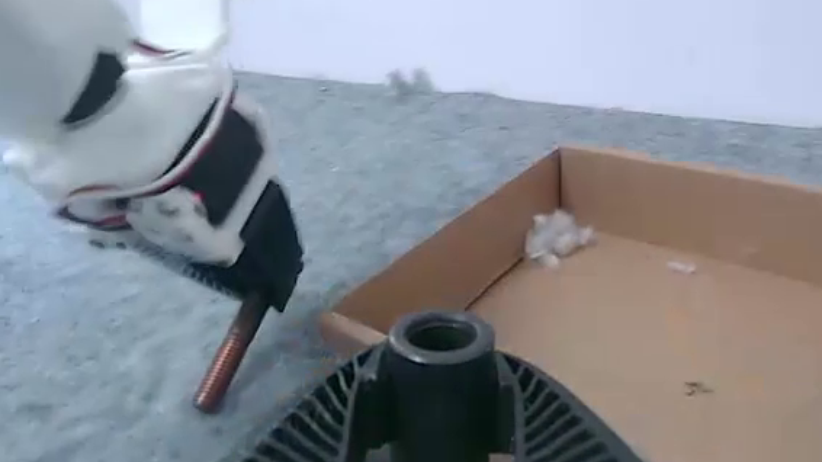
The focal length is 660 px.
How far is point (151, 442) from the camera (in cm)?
27.9
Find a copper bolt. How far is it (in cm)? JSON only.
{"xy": [253, 310], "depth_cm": 28.8}
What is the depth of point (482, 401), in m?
0.115
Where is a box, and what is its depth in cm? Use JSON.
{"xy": [734, 369], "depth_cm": 28.4}
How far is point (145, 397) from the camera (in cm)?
30.6
